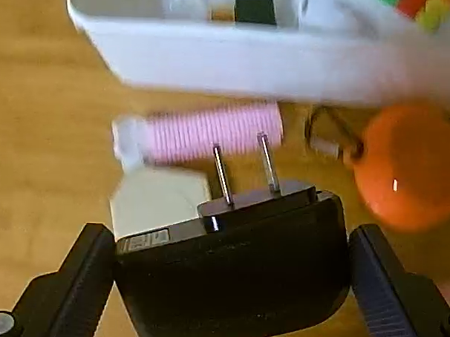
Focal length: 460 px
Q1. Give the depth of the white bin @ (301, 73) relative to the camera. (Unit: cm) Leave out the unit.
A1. 26.2

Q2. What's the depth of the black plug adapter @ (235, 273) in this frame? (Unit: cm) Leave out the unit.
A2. 10.1

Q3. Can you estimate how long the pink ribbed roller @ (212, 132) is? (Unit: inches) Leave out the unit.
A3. 4.0

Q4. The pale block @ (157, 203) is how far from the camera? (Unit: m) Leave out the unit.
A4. 0.251

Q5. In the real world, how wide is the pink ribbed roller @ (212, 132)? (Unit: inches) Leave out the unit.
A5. 1.1

